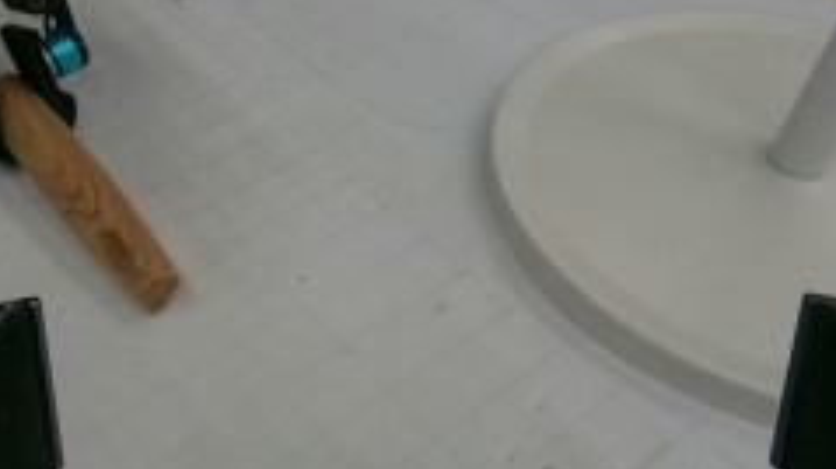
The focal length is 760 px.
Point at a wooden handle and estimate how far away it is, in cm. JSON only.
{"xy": [99, 215], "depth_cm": 23.8}
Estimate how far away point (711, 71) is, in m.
0.293
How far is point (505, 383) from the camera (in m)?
0.213
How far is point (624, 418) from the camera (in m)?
0.204
